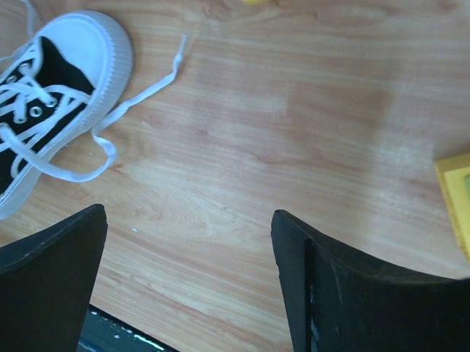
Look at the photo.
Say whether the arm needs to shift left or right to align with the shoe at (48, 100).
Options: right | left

left

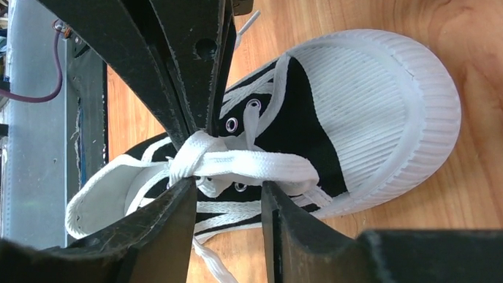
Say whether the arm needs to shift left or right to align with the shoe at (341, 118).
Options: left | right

right

